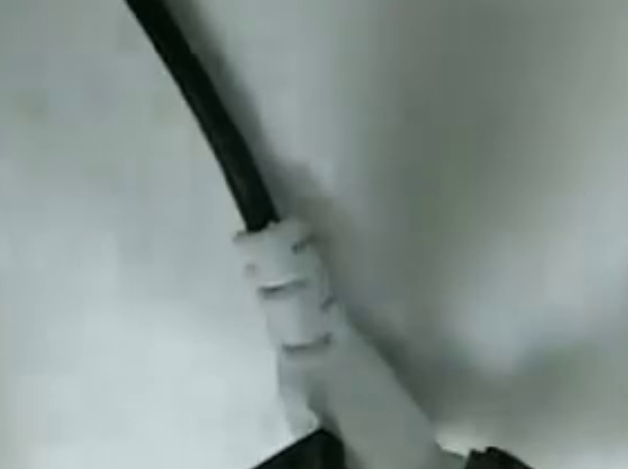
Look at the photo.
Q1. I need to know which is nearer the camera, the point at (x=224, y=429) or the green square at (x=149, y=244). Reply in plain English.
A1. I don't see the green square anywhere in the frame.

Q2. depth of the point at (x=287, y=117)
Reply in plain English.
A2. It's roughly 109 millimeters from the lens.

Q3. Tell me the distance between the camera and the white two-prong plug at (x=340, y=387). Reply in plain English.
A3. I'd say 120 millimeters.

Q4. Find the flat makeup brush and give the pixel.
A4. I don't see the flat makeup brush anywhere in the frame.

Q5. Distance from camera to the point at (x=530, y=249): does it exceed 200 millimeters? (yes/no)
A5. no

